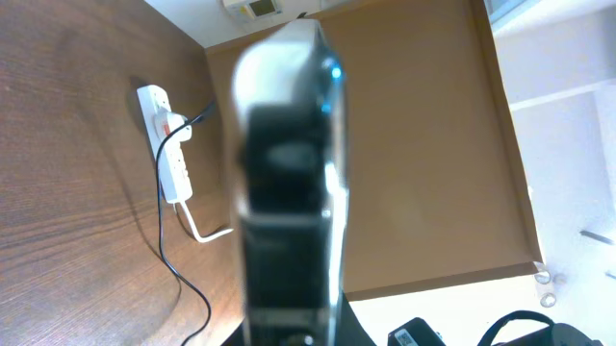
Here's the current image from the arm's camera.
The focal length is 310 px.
Operator: Compute the depth of the spot at pixel (590, 58) in camera coordinates.
Robot: Approximately 235.9 cm.
Operator: Give an estimate of the distance between the spot at pixel (472, 72) and the spot at pixel (590, 58).
Robot: Approximately 241.5 cm.
Operator: What's the as-the-crow-flies distance from the spot at pixel (29, 146) to the spot at pixel (68, 176)?
Robot: Approximately 5.0 cm.
